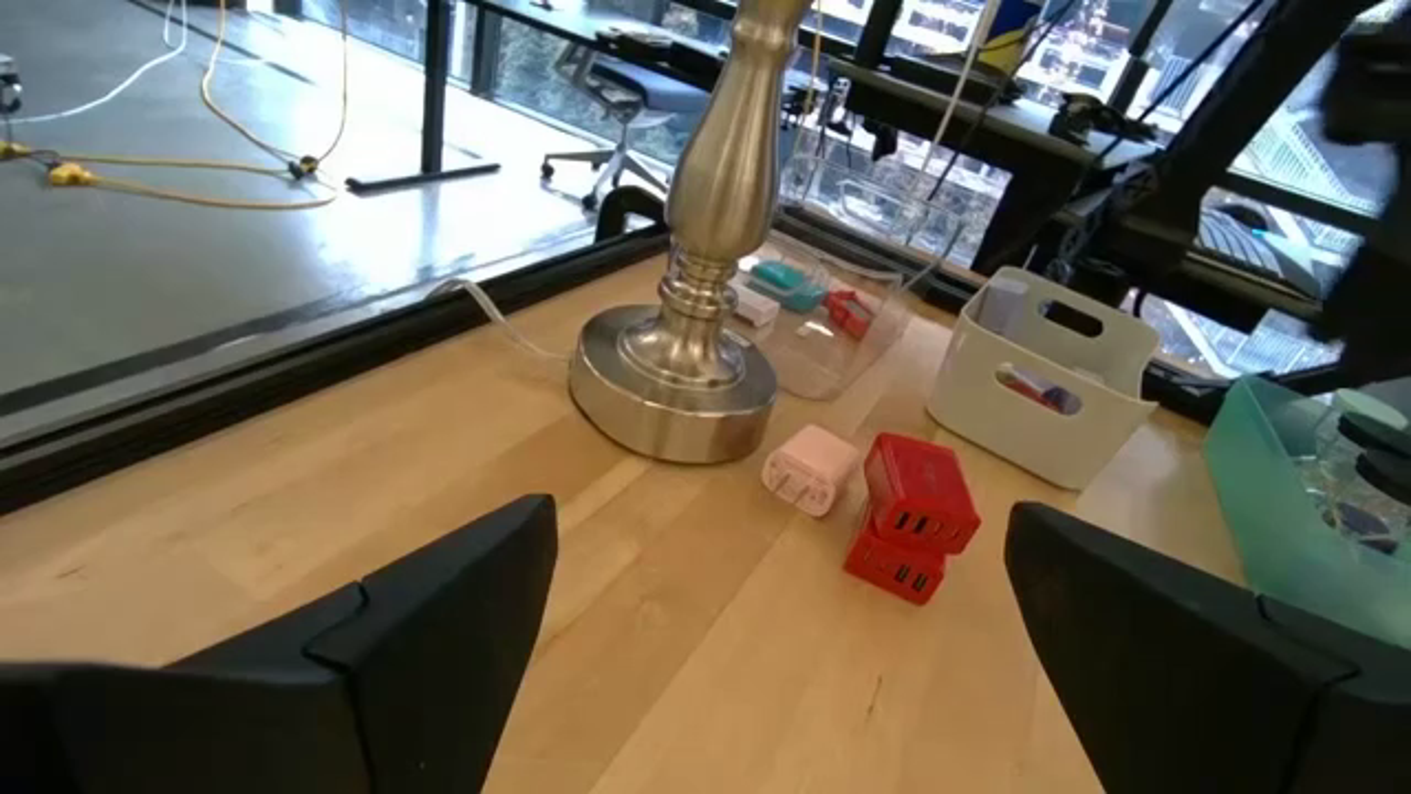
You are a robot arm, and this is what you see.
Tell me how wide the red block located at x=929, y=519 is.
(A) 37 millimetres
(B) 52 millimetres
Answer: (B) 52 millimetres
Can you estimate how wide the pink charger actually is?
(A) 84 millimetres
(B) 58 millimetres
(C) 27 millimetres
(D) 40 millimetres
Answer: (D) 40 millimetres
Guess how far the pink charger is from the lens.
(A) 183 millimetres
(B) 395 millimetres
(C) 849 millimetres
Answer: (B) 395 millimetres
depth of the teal tray
(A) 412 millimetres
(B) 194 millimetres
Answer: (A) 412 millimetres
